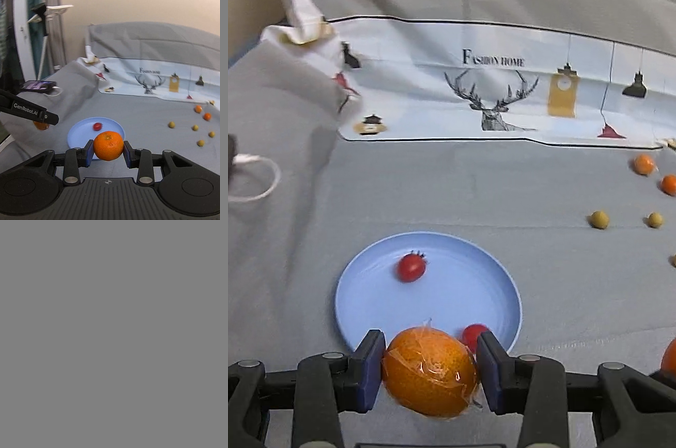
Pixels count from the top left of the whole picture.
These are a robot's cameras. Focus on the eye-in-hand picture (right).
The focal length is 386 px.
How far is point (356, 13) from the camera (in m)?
0.613
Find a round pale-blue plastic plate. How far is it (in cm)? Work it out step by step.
Position in the image: (366, 294)
Edges: (334, 291), (516, 288)
Apparent size = √((516 − 334)² + (291 − 288)²) = 182 px
True size ≈ 20.2 cm
Distance = focal length × true size ÷ apparent size = 386 × 20.2 ÷ 182 = 42.8 cm
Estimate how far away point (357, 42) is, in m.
0.632
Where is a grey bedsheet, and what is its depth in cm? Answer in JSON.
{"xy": [495, 191], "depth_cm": 58.6}
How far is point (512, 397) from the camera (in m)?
0.097
